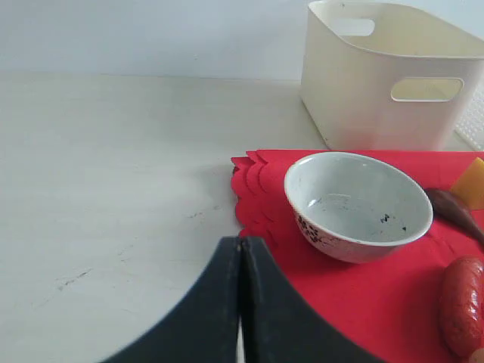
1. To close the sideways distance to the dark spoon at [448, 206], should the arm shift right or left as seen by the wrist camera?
right
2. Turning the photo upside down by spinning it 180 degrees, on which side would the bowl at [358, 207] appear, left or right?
left
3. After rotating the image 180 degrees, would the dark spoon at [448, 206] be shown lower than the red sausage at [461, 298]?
yes
